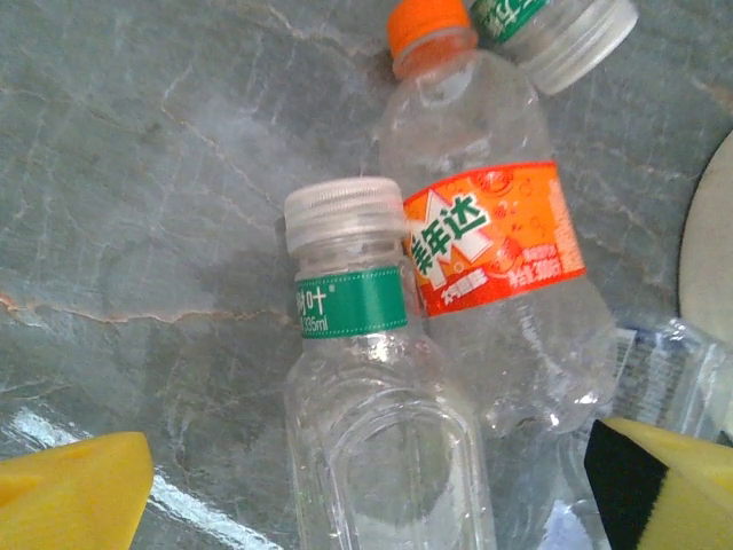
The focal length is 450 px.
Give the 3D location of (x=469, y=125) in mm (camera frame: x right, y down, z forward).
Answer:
(35, -48, 145)

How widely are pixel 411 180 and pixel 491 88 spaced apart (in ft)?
0.129

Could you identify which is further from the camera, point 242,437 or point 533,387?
point 242,437

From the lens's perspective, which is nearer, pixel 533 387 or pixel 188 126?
pixel 533 387

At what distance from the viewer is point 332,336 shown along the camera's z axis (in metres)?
0.135

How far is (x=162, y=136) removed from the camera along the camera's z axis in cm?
16.4

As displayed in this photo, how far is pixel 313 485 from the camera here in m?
0.129

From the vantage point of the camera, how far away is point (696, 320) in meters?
0.209

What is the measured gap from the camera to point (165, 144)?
6.47 inches

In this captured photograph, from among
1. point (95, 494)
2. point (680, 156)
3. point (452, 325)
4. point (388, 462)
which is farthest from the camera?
point (680, 156)

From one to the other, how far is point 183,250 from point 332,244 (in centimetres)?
6.3

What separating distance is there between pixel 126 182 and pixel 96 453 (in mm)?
111

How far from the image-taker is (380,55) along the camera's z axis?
184 mm

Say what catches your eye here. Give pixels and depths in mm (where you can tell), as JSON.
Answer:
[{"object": "orange-labelled bottle", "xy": [504, 264], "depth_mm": 136}, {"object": "table", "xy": [150, 172], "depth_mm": 163}, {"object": "green-banded clear bottle", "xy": [378, 425]}]

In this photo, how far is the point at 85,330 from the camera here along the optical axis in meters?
0.157

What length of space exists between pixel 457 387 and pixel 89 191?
143mm

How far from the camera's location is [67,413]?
0.155 meters

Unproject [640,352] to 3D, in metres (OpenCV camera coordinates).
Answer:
(0.110, 0.030, 0.176)
